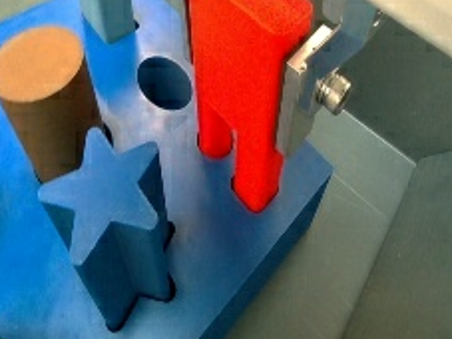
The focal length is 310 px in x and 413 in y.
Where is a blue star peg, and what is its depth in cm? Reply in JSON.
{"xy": [112, 212], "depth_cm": 10.8}
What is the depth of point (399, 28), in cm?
23.3
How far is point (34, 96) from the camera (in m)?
0.13
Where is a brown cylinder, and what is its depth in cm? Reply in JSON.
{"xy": [44, 96], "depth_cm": 13.1}
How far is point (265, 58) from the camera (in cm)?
10.6
